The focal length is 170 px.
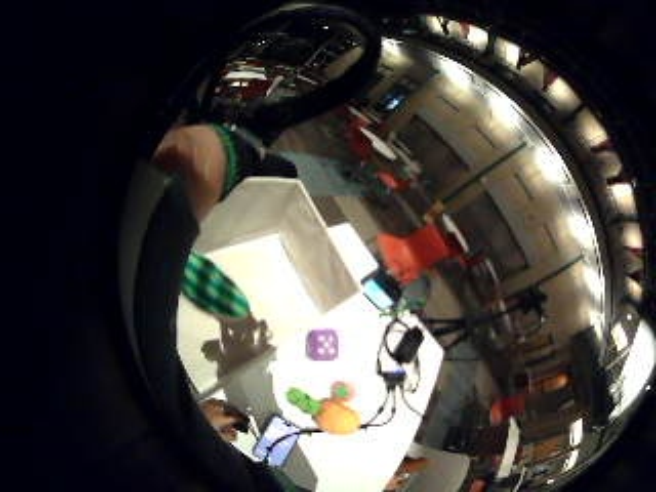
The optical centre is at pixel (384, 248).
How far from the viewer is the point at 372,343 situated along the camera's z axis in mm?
480

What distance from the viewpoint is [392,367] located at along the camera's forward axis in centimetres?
47.5

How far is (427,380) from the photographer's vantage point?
1.708ft

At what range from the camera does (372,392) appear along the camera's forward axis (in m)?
0.374

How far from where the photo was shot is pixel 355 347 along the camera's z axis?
0.436 meters

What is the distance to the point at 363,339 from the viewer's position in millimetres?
470

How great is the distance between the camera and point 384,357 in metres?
0.482
